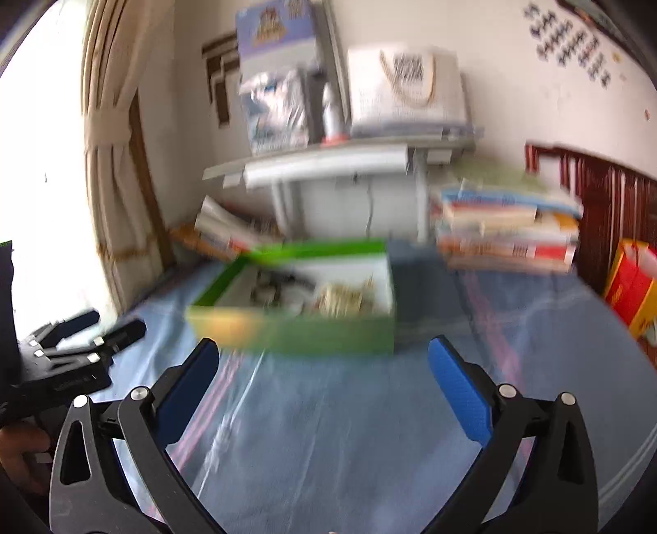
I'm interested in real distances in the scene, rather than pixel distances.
### Distance between point (x=437, y=146) and point (x=316, y=133) please
Reply in plain English.
As the crow flies, point (x=437, y=146) to point (x=316, y=133) is 25.1 cm.

### Let me know the depth of point (x=410, y=475). Reply in plain English.
Point (x=410, y=475) appears at a camera distance of 15.5 cm.

### Judging from the image, how far is point (x=331, y=169) from point (x=455, y=210)? Reply in plain English.
Measured in 3D, the distance from point (x=331, y=169) to point (x=455, y=210) is 20.8 cm.

### Please tell me the depth of point (x=419, y=387) as seen from the camera. Reply in plain English.
From the viewpoint of this photo, point (x=419, y=387) is 24.1 cm away.

### Depth to point (x=455, y=210), please. Reply in plain English.
The z-distance from the camera to point (x=455, y=210) is 36.1 cm.

